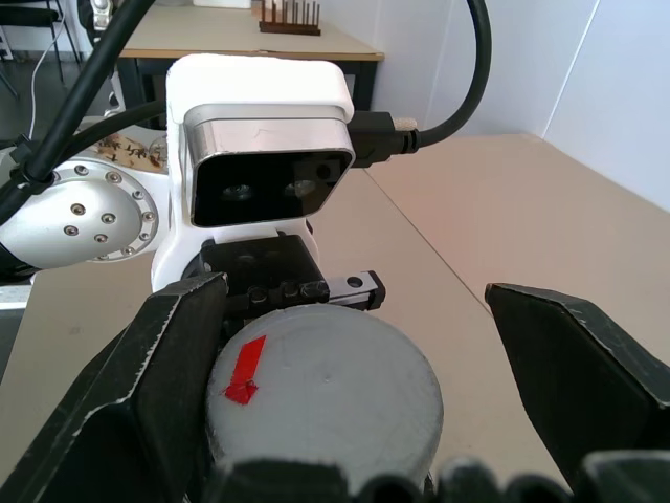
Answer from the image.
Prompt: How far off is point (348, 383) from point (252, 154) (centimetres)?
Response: Just about 5.6 centimetres.

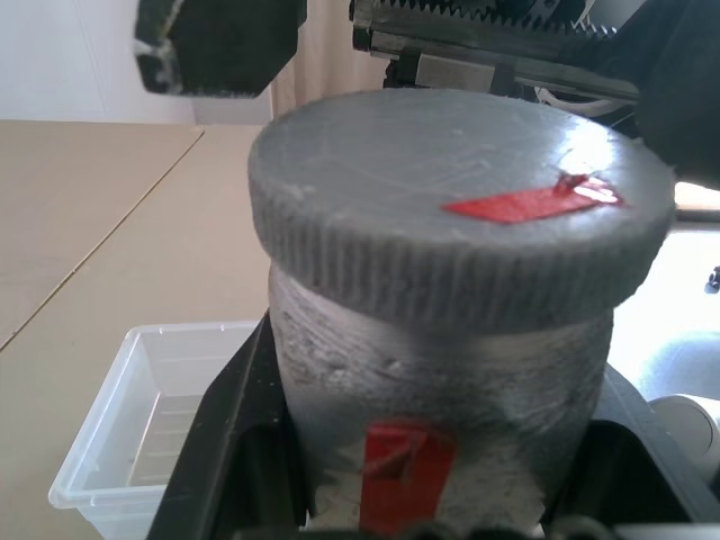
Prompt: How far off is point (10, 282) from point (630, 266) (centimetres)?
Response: Just about 44.0 centimetres.

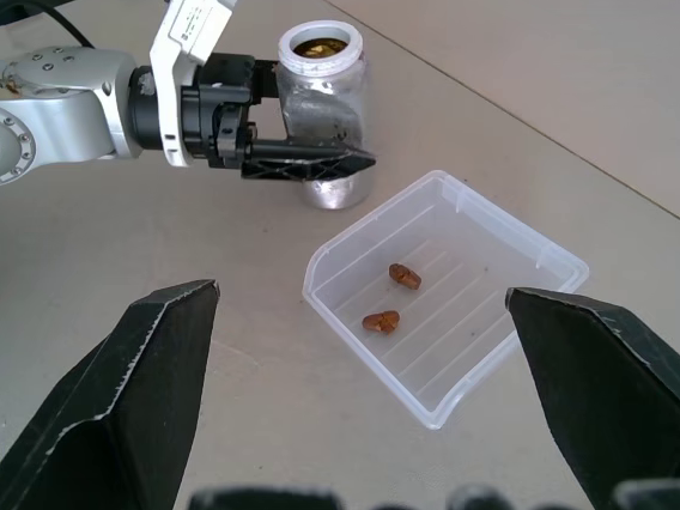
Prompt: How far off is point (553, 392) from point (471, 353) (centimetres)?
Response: Just about 18.4 centimetres.

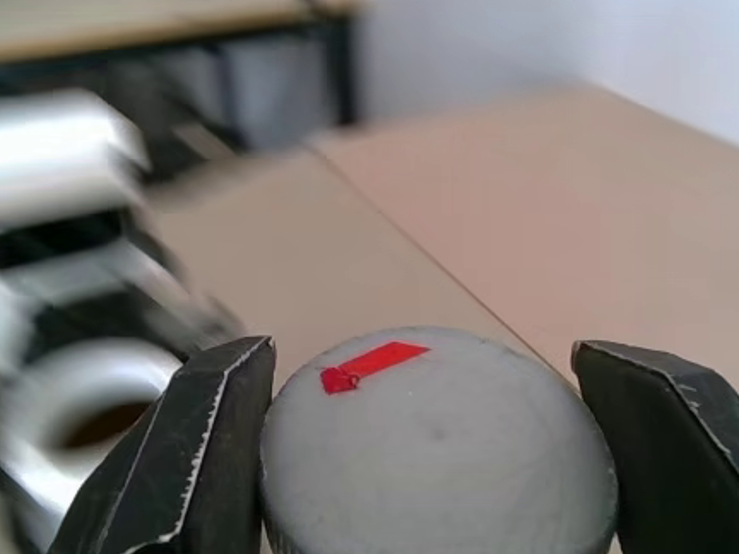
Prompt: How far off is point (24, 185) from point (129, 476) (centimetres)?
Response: Just about 13.3 centimetres.

